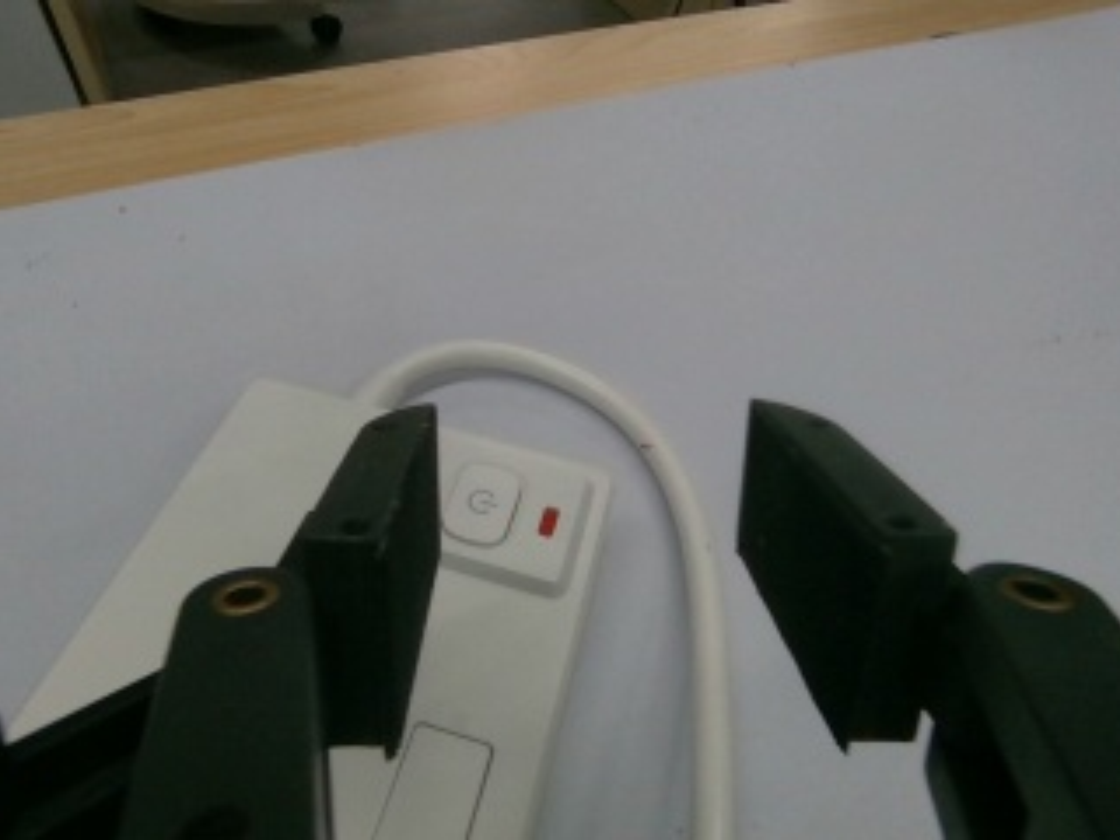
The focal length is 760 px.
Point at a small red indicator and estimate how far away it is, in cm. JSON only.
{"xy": [547, 519], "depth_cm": 15.3}
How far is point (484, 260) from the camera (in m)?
0.243
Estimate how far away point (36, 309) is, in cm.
21.6
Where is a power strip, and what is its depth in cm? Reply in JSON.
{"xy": [491, 610], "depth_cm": 14.2}
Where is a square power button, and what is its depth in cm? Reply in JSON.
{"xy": [481, 495], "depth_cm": 15.5}
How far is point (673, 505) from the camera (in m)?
0.182
